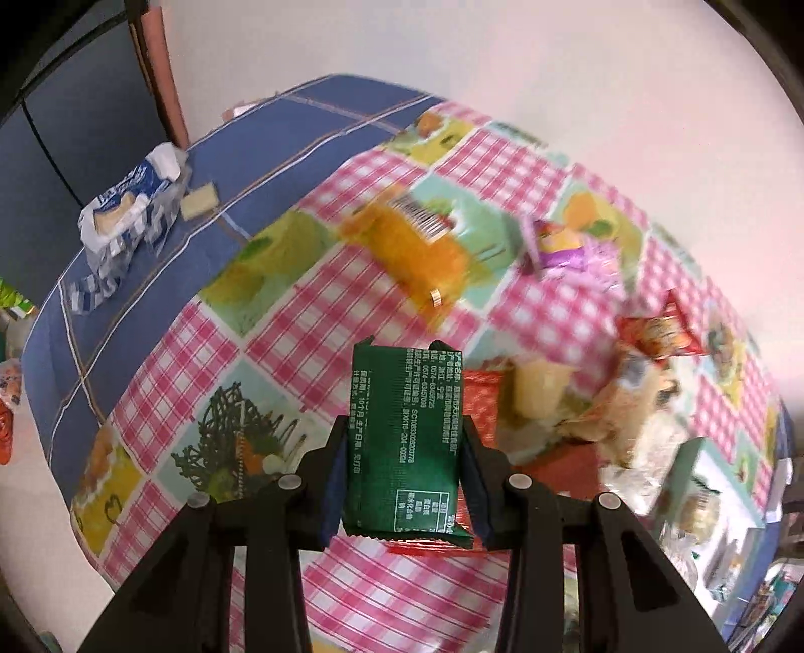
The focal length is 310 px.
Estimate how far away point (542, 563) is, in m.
0.047
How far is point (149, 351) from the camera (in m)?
0.189
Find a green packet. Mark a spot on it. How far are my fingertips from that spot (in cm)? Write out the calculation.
Where the fingertips would meet: at (400, 425), depth ≈ 13.1 cm
Green packet: at (406, 407), depth ≈ 10.2 cm
Forward = object depth - fingertip depth = 10.2 - 13.1 = -2.9 cm
Right of the fingertips ≈ 0.2 cm
Down from the fingertips ≈ -1.4 cm
Distance = √(forward² + right² + down²) = √((-2.9)² + 0.2² + (-1.4)²) = 3.2 cm
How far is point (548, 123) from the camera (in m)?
0.299
